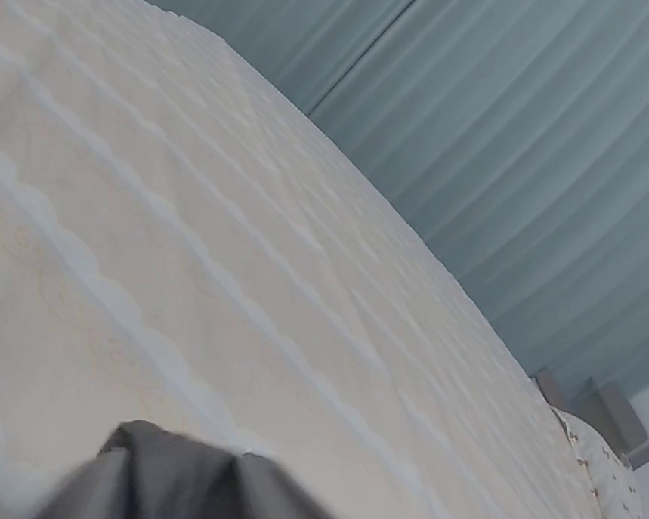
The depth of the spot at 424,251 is 96.9 centimeters.
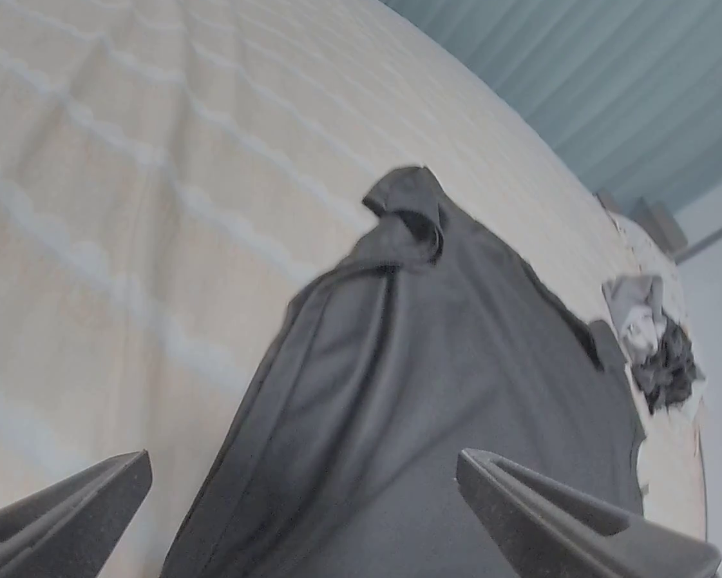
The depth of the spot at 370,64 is 46.2 centimeters.
